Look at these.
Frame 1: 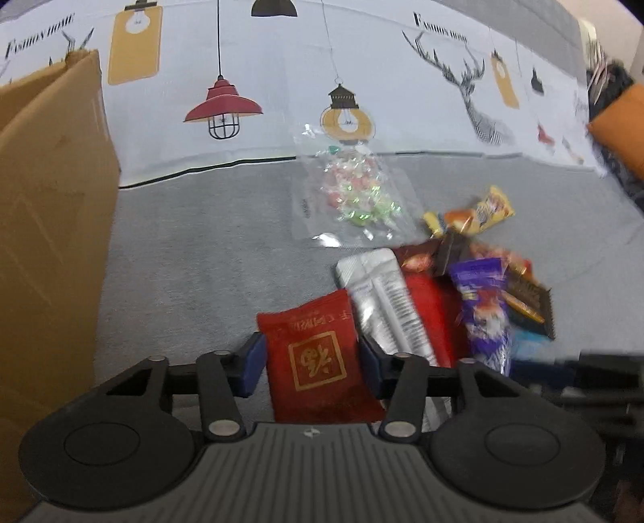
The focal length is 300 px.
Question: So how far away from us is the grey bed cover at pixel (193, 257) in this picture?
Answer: about 0.193m

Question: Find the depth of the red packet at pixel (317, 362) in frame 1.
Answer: about 0.139m

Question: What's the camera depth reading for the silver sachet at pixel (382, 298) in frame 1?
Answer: about 0.187m

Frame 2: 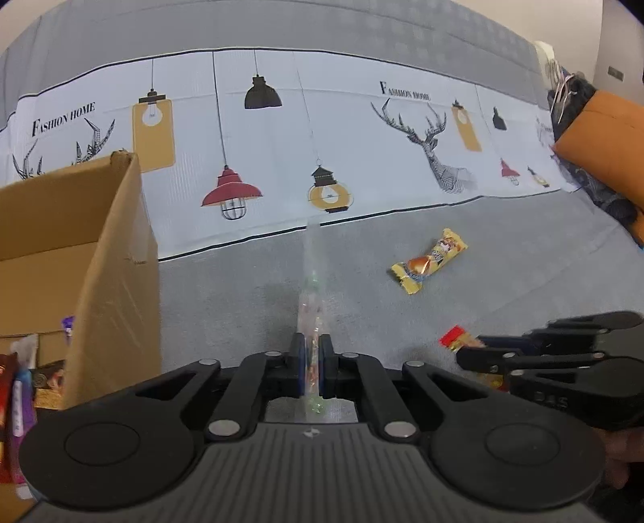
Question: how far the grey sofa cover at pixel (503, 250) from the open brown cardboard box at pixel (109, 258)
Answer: about 0.477m

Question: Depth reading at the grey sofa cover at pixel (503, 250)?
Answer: about 0.392m

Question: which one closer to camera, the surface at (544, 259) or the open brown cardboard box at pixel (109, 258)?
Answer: the open brown cardboard box at pixel (109, 258)

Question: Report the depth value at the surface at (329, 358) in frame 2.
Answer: about 0.113m

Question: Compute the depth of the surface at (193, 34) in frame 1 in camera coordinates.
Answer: about 0.237m

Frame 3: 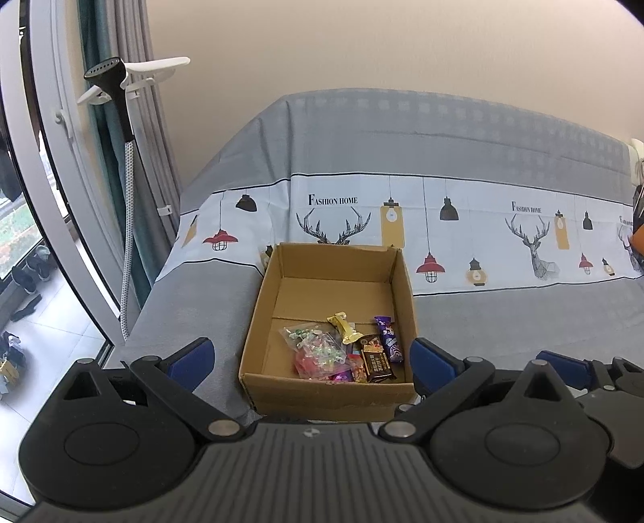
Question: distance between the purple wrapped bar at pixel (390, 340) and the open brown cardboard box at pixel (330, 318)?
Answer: about 0.138m

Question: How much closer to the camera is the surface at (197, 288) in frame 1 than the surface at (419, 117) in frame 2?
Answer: 0.329m

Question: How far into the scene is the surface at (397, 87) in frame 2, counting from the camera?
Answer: about 0.495m

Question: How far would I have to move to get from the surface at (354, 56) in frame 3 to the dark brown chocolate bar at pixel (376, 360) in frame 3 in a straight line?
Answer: about 0.877m

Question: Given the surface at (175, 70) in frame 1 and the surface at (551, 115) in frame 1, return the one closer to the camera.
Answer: the surface at (175, 70) in frame 1

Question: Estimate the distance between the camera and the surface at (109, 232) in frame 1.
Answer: about 0.193m

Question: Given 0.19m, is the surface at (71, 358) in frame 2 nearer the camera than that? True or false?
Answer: true

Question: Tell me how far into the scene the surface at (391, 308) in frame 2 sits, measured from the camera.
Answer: about 0.298m

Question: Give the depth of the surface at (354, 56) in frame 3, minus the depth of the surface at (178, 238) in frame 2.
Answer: 0.435m

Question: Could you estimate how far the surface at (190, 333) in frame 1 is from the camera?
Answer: about 0.162m

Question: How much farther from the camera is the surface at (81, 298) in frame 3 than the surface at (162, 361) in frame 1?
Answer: 0.739m

